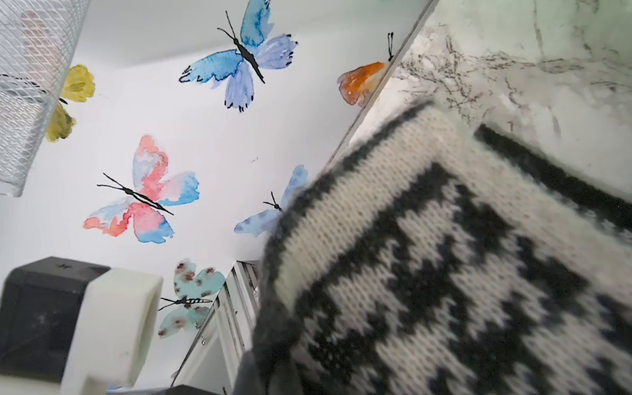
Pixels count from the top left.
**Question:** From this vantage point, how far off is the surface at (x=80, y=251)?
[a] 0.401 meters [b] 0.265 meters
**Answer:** a

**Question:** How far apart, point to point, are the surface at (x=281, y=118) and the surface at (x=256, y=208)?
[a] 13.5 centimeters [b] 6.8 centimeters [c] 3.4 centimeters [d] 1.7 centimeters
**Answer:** a

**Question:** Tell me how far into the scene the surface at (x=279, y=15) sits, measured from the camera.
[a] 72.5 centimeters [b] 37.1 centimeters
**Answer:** b

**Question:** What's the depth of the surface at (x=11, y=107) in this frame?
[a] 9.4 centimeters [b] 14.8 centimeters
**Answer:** b

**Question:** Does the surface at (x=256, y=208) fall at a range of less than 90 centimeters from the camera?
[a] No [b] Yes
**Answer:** b

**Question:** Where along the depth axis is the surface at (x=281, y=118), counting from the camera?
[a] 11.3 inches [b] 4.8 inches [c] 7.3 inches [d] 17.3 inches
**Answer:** d

